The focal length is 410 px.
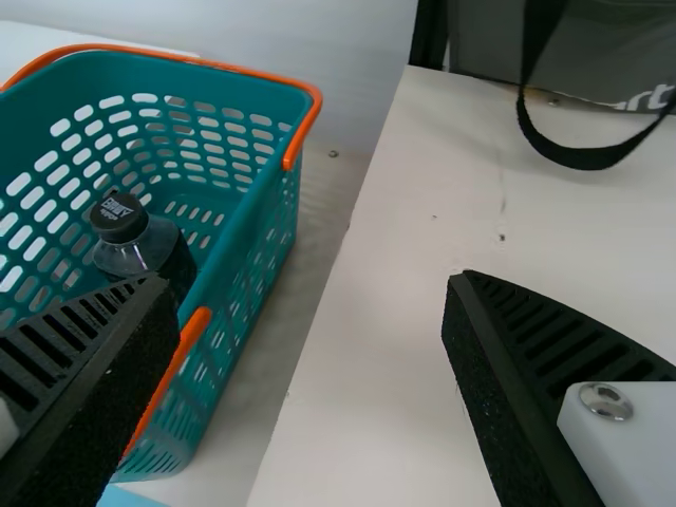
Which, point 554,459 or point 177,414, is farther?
point 177,414

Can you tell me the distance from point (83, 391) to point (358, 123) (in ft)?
2.47

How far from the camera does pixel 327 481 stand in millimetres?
244

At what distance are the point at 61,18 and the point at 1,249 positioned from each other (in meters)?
0.63

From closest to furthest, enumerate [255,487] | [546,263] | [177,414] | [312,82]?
[255,487], [177,414], [546,263], [312,82]

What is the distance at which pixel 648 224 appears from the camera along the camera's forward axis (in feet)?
1.17

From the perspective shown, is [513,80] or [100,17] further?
[100,17]

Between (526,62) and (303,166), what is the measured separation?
0.35m

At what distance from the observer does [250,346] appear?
43.5 centimetres

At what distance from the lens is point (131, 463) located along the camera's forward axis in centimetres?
26.8

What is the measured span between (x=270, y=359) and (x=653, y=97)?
466 millimetres

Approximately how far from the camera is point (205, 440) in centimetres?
38.1

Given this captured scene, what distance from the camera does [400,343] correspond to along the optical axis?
0.961 ft

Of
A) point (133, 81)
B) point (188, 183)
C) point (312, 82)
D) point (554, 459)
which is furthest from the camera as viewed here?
point (312, 82)

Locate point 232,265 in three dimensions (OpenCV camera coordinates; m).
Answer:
(-0.072, 0.013, 0.283)

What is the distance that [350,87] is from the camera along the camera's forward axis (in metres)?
0.72

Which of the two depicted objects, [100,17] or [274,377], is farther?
[100,17]

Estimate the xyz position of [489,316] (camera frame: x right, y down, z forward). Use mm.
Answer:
(36, 16, 97)

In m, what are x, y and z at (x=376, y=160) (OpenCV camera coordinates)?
(0.037, -0.083, 0.395)

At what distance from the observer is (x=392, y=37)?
0.63 meters

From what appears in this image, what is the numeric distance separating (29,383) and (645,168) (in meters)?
0.49

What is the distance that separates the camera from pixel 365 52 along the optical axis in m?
0.66

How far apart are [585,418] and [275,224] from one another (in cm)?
32.7
